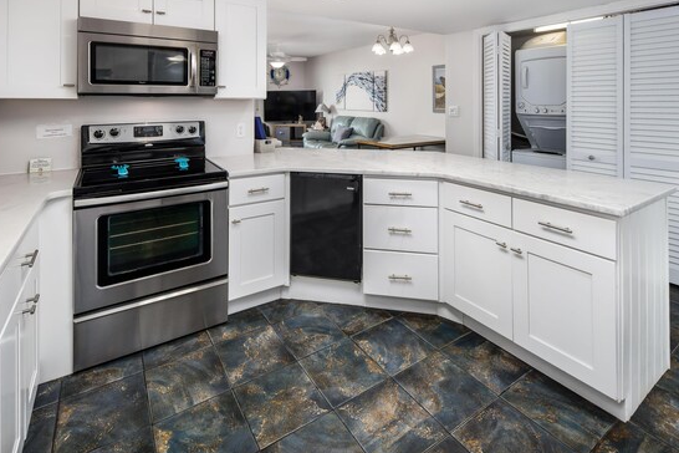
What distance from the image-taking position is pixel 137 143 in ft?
8.28

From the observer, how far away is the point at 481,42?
13.2ft

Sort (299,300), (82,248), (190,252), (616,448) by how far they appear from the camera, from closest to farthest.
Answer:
(616,448) → (82,248) → (190,252) → (299,300)

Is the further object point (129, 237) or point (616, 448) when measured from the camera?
point (129, 237)

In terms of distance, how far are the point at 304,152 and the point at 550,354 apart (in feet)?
7.20

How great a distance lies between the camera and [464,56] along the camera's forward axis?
13.7 feet

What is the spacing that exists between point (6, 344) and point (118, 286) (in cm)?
89

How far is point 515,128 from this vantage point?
429 cm

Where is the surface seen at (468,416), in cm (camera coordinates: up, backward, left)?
(-77, -179, -52)

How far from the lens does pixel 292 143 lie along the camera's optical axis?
9502 millimetres

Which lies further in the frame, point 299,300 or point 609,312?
point 299,300

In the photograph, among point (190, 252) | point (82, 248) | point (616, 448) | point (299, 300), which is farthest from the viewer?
point (299, 300)

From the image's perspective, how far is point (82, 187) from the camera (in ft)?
6.21

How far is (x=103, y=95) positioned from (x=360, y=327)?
1973 mm

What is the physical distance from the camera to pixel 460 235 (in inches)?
94.4

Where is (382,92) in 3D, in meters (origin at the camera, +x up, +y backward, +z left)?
(2.30, -7.27, -0.73)

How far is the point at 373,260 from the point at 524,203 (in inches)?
38.5

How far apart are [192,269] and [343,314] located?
0.96 meters

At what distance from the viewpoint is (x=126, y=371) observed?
205cm

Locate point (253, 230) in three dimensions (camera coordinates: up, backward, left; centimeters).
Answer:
(-2, -258, 53)

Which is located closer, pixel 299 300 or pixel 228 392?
pixel 228 392

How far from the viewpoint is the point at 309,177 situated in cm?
264

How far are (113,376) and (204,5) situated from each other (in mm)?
2195
